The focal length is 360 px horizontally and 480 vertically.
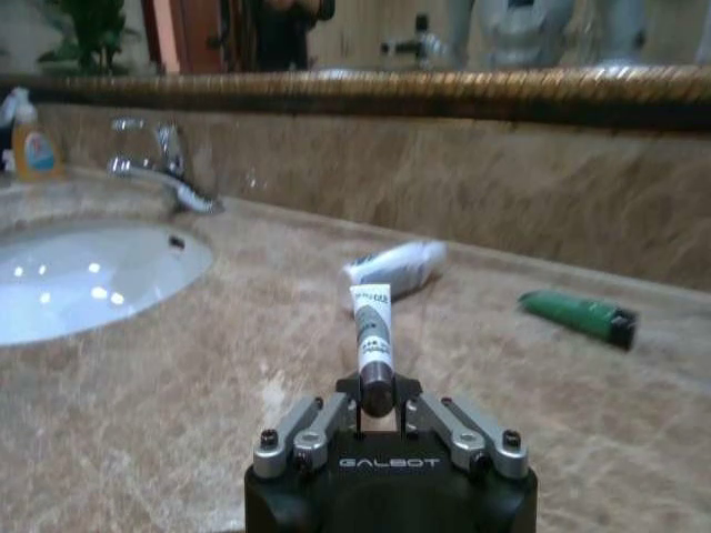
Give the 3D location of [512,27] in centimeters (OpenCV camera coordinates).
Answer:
(46.1, -56.4, 108.9)

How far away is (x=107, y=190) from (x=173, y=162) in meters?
0.297

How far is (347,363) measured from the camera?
0.308 meters

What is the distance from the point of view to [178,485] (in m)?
0.217

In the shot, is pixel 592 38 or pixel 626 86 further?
pixel 592 38

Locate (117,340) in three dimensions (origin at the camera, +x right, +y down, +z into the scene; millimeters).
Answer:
(-229, 46, 336)

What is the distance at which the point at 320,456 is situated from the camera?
123 mm

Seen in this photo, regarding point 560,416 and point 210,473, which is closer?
point 210,473

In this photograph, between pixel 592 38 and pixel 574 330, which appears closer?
pixel 574 330

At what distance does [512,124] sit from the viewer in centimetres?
45.2

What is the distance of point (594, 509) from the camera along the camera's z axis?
209 millimetres

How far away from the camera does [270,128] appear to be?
2.076 ft

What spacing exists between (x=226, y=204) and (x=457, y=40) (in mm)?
1054

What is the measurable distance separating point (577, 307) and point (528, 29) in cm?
98.0

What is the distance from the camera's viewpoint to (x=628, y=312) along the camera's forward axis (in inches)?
12.67

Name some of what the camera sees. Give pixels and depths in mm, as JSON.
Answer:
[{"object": "small slim white tube", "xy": [371, 329], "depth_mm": 241}, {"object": "white crumpled wrapper", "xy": [394, 265], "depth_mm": 385}]

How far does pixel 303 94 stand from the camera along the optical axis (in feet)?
1.888

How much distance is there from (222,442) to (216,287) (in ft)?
0.687
